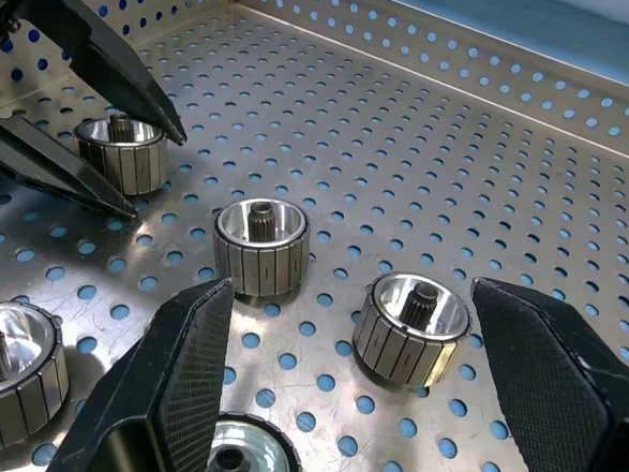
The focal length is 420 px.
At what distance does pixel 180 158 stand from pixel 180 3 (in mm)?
160

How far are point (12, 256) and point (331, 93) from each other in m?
0.202

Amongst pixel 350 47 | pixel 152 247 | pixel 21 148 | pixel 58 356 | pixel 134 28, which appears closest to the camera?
pixel 58 356

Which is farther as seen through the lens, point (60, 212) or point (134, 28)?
point (134, 28)

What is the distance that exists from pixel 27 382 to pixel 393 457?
0.352 ft

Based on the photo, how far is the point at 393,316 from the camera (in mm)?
141

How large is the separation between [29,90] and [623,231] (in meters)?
0.330

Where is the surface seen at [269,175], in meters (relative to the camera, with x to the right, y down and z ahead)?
(-0.023, -0.030, 0.214)

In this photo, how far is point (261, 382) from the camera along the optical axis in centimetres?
14.2

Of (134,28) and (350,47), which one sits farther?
(350,47)

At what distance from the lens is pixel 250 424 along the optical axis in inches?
4.42

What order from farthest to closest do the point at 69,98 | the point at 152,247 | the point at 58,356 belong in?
the point at 69,98 > the point at 152,247 > the point at 58,356

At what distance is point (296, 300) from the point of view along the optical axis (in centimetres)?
16.7

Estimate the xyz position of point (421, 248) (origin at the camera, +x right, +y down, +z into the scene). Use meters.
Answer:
(0.050, 0.006, 0.198)

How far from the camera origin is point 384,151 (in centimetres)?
24.5

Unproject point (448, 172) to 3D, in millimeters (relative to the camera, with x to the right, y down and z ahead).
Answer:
(76, -36, 241)

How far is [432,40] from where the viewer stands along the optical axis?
0.310 meters

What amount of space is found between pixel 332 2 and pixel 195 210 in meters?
0.224

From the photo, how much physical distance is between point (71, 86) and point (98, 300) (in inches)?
5.84

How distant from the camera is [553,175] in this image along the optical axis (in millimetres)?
259

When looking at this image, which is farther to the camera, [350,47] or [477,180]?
[350,47]

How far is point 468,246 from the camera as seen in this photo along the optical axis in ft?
0.668

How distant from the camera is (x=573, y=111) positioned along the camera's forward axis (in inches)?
11.73
